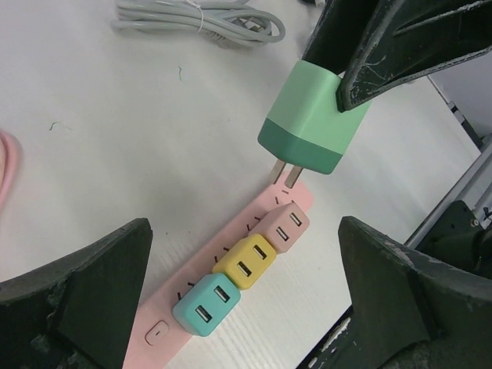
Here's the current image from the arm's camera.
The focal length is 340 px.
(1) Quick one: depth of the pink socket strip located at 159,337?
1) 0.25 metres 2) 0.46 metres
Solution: 1
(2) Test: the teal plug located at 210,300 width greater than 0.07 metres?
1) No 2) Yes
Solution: 1
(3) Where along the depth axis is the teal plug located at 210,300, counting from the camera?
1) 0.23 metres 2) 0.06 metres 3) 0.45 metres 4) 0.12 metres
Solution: 1
